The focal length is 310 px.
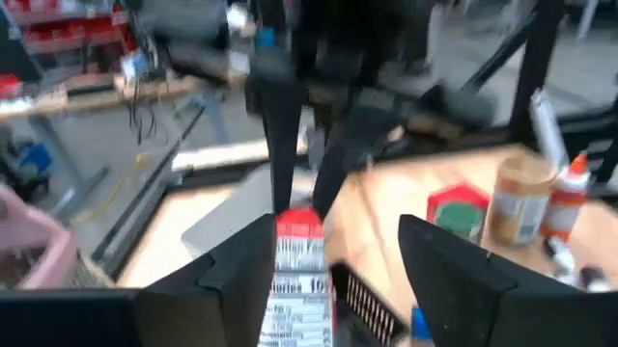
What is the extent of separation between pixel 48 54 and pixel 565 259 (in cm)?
498.4

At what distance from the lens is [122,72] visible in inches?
83.95

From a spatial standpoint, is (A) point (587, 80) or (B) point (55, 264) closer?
(B) point (55, 264)

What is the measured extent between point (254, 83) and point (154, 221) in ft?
1.660

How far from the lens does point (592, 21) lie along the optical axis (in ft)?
13.427

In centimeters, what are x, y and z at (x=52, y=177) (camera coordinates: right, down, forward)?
(-225.3, 1.4, 269.0)

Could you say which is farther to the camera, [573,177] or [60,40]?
[60,40]

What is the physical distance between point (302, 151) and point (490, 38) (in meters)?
4.826

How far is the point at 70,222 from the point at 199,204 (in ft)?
7.086

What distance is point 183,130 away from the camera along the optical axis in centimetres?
330.7

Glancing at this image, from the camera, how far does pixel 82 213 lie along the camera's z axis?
2240 mm

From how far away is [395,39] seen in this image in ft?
0.519

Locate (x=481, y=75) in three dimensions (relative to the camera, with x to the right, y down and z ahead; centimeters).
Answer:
(30.3, -17.9, 55.2)

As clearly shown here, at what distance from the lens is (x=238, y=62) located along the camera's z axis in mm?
167

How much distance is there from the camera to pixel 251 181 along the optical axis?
19.50 inches

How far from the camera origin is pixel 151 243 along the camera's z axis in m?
0.517

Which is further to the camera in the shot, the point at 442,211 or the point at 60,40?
the point at 60,40

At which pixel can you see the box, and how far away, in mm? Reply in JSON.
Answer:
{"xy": [301, 280], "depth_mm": 138}
